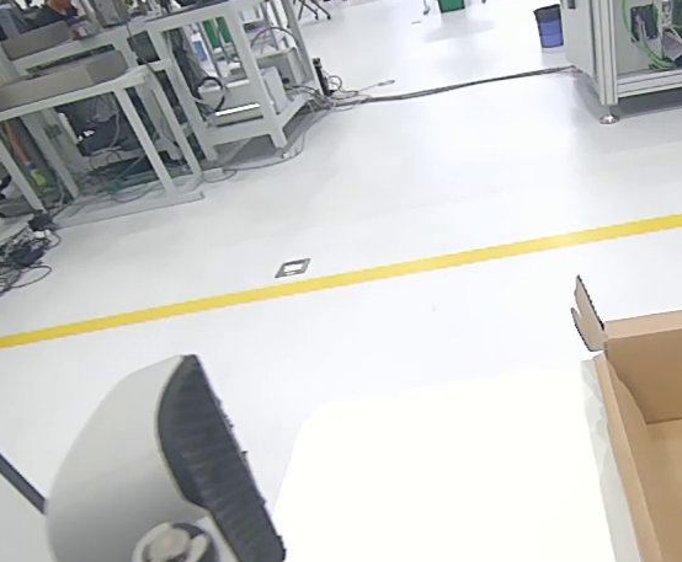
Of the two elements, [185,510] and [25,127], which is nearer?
[185,510]

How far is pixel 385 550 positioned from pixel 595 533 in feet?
0.438

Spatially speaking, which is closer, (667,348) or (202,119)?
(667,348)

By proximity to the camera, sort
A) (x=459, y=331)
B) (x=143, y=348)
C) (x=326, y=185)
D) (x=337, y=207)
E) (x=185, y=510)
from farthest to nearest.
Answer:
(x=326, y=185)
(x=337, y=207)
(x=143, y=348)
(x=459, y=331)
(x=185, y=510)

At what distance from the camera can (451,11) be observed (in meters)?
6.052

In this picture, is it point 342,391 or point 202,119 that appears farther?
point 202,119

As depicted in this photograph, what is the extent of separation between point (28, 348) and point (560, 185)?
85.66 inches

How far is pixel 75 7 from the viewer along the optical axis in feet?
15.004

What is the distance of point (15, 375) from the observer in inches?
94.43

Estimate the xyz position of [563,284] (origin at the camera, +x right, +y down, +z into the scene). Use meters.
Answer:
(0.687, -0.002, 1.792)

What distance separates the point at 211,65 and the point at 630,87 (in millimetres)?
2749

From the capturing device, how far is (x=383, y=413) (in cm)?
47.3

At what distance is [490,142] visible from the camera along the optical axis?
3050 millimetres

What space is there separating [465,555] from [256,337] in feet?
5.905

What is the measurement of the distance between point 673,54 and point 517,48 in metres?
1.895

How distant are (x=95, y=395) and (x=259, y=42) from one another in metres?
2.861

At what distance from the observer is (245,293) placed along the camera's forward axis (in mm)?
2420

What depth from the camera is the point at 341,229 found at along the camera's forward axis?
2.687 metres

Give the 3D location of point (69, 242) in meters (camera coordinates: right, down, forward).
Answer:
(-1.387, -0.177, 3.556)

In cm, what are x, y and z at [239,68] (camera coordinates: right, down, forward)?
(-60.9, -132.8, 426.0)

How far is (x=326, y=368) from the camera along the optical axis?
1.825 m

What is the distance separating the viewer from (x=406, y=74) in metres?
4.764

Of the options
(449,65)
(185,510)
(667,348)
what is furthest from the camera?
(449,65)
